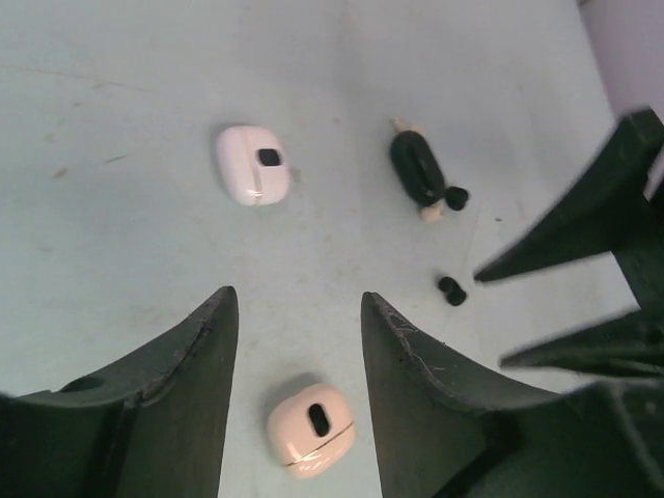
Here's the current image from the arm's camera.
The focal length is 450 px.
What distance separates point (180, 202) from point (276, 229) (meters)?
about 0.067 meters

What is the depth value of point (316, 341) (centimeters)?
about 29.8 centimeters

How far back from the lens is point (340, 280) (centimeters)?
about 32.2 centimeters

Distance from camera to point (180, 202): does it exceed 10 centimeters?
yes

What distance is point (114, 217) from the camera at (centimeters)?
about 24.2 centimeters

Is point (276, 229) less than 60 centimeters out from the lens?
yes

